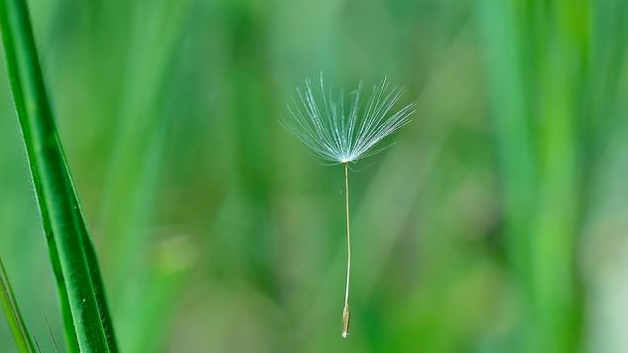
depth reading for the dandelion seed located at (x=344, y=135) - 9cm
